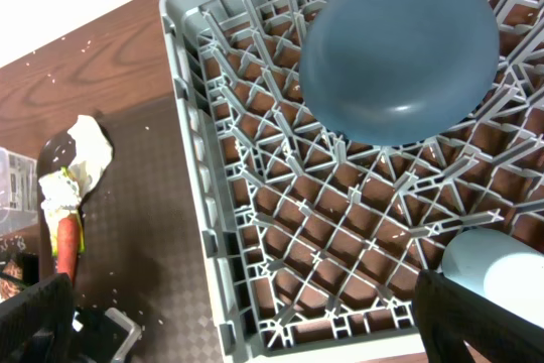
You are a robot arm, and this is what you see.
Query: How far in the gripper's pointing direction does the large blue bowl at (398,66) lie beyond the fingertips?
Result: Approximately 25.4 centimetres.
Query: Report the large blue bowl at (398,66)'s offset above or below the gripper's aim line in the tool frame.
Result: Shift 4.1 centimetres up.
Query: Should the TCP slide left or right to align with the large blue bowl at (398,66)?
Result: Right for the large blue bowl at (398,66).
